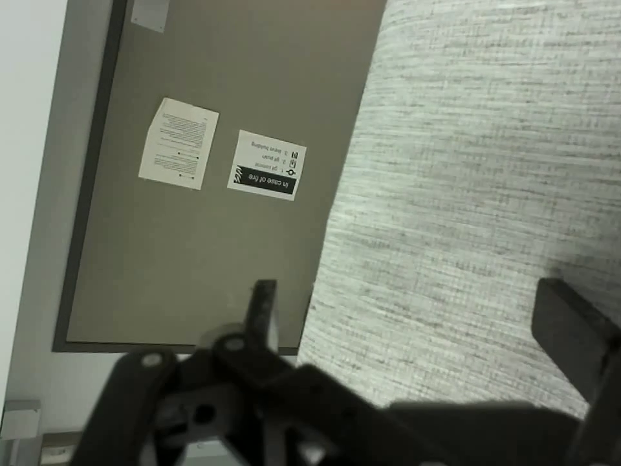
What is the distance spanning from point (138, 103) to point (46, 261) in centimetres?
66.9

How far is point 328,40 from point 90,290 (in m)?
1.400

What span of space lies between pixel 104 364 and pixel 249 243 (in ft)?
2.455

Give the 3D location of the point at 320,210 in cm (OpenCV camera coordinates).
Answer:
(4.6, -10.2, 217.4)

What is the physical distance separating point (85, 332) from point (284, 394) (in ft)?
6.476

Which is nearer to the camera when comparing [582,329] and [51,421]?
[582,329]

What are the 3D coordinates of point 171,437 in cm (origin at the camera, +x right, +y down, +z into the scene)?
(-3.3, 4.9, 11.3)

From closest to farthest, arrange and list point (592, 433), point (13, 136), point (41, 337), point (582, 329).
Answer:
point (592, 433), point (582, 329), point (13, 136), point (41, 337)

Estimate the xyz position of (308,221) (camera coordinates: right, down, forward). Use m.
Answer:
(-0.008, -0.054, 2.157)

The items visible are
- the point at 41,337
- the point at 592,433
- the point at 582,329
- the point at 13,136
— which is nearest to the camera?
the point at 592,433

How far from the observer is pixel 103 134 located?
1.741 meters

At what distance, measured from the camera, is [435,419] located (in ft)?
0.303

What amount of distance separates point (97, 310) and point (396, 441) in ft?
6.463

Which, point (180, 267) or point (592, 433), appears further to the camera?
point (180, 267)

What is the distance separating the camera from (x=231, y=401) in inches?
4.53

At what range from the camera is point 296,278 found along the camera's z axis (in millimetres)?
2185

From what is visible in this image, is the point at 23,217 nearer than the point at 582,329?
No

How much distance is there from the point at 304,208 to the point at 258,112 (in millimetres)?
466

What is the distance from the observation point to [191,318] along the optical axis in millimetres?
2008

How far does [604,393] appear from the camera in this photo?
9.0 cm

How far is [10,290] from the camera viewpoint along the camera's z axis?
1.285 meters

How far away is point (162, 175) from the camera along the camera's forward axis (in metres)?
1.860

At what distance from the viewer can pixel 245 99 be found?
1.928 m
